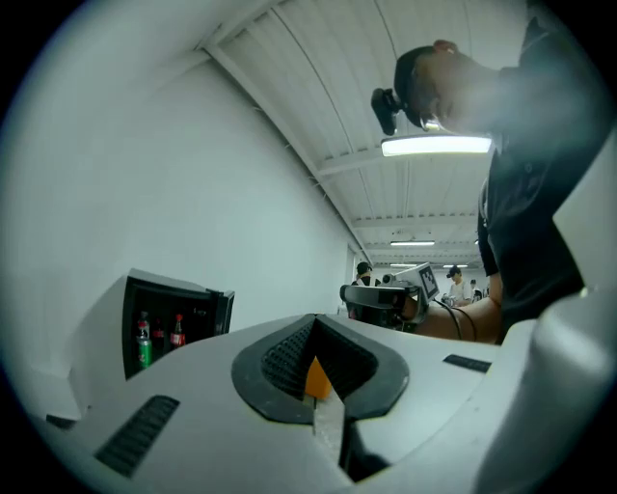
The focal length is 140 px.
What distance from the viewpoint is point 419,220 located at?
105.84 inches

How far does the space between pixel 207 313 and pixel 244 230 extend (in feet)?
2.44

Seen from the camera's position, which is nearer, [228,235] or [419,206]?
[228,235]

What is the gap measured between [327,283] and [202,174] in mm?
2328

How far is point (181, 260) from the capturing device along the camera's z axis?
0.71 m

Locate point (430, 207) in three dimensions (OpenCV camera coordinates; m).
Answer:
(2.326, -0.748, 2.320)

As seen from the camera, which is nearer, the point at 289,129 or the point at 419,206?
the point at 289,129

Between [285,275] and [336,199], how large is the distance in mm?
1619

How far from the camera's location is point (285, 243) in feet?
5.21

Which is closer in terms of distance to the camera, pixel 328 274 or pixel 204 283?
pixel 204 283

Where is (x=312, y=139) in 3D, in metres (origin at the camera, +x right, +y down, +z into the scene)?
(0.027, -1.335, 1.582)

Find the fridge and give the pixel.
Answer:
(169,323)

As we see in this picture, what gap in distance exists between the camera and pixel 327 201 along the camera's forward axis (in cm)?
257.4

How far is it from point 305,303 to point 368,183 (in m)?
2.08

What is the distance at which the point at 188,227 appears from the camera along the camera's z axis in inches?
29.45

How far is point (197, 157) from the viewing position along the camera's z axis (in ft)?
2.45

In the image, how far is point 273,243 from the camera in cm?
142.0

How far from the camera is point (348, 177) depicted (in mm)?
2120
